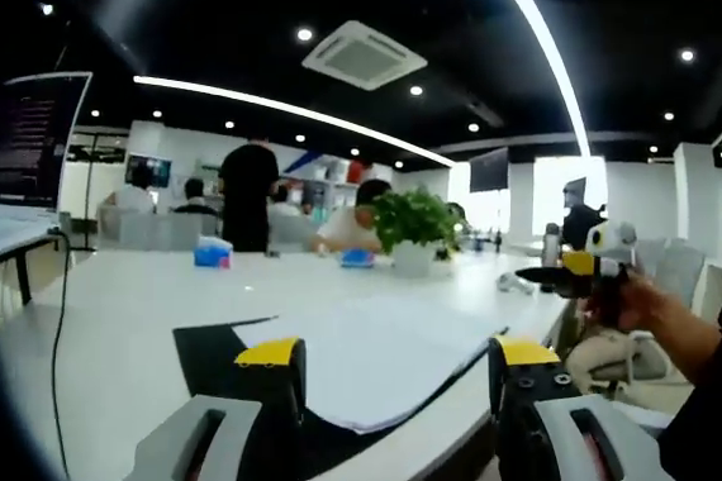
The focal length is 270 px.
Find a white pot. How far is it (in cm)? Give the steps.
Pixel: (412, 258)
Edges: (394, 259), (432, 259)
Span in pixels = 432 - 394 = 38 px
Real span ~ 13.8 cm
Depth = focal length * real span / span in pixels = 270 * 13.8 / 38 = 98.1 cm
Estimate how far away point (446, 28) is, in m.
2.199
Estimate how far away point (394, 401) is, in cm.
22.8
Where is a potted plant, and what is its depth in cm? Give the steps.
Pixel: (412, 220)
Edges: (377, 237), (453, 229)
Span in pixels = sqrt((453 - 377)**2 + (237 - 229)**2) = 76 px
Real span ~ 26.2 cm
Depth = focal length * real span / span in pixels = 270 * 26.2 / 76 = 93.1 cm
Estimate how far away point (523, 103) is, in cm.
356.2
